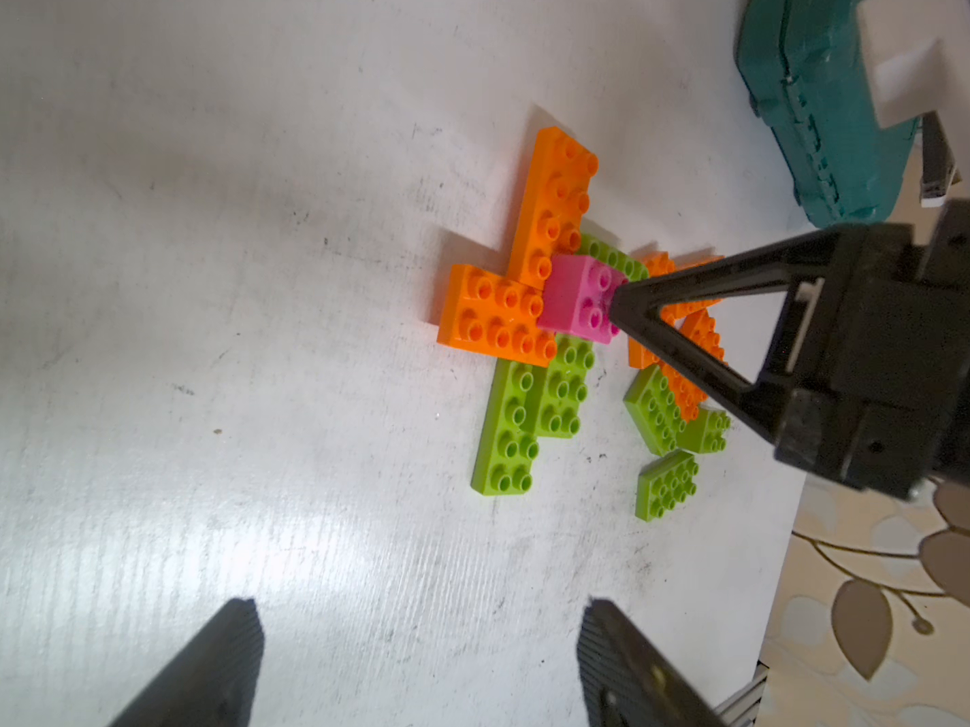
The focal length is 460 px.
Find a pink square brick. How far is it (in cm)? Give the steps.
Pixel: (584, 283)
Edge pixels: (545, 288), (610, 303)
Apparent size = √((610 − 545)² + (303 − 288)²) = 67 px
True size ≈ 2.9 cm
Distance = focal length × true size ÷ apparent size = 460 × 2.9 ÷ 67 = 19.9 cm
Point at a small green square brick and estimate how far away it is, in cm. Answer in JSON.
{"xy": [666, 483], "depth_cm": 32.4}
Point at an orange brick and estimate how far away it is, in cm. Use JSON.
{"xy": [493, 308], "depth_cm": 19.0}
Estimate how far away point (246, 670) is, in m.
0.089
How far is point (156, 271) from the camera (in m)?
0.136
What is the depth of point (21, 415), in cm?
12.4
